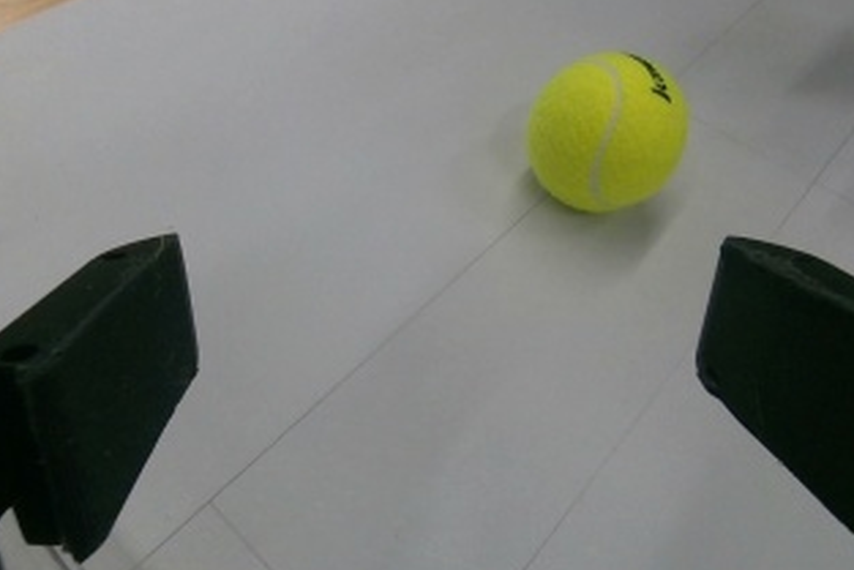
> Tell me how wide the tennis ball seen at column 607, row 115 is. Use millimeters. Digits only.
61
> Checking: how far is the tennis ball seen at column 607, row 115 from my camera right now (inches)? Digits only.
9.0
